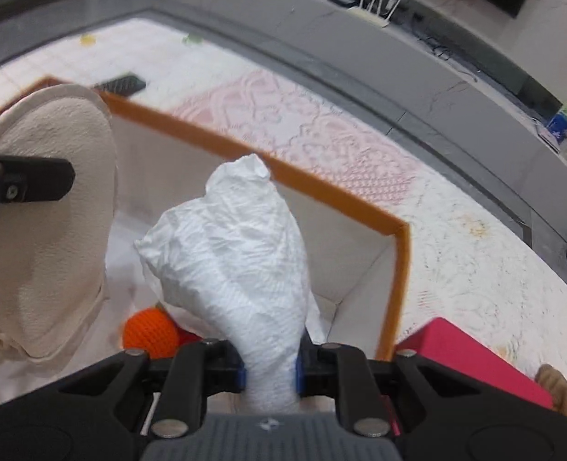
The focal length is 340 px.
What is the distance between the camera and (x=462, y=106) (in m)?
1.302

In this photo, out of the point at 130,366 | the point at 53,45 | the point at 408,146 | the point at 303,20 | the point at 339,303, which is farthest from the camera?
the point at 303,20

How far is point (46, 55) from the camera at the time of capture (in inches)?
16.04

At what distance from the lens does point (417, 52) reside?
127.6cm

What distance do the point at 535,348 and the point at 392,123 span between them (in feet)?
3.963

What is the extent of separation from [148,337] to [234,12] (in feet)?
6.222

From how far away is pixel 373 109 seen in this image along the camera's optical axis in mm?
1386

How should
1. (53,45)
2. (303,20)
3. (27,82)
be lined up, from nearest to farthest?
1. (27,82)
2. (53,45)
3. (303,20)

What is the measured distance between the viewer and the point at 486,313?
1.074ft

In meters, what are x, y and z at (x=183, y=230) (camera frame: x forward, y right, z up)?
(0.111, -0.033, 0.000)

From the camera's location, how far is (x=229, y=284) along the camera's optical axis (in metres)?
0.105

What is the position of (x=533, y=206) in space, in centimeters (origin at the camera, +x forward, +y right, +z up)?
(133.5, 119.4, 12.8)

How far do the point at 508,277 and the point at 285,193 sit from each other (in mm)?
343

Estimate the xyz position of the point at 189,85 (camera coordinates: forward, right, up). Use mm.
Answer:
(424, -125, 195)

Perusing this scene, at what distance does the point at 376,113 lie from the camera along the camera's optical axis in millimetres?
1374

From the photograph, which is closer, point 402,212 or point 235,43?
point 402,212

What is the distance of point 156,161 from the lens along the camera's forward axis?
0.224 meters

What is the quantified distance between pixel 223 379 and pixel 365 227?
0.457 feet

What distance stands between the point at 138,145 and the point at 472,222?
0.408 meters

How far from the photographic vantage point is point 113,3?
5.187 feet

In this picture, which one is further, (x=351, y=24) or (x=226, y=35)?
(x=226, y=35)

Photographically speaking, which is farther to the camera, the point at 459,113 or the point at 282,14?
the point at 282,14
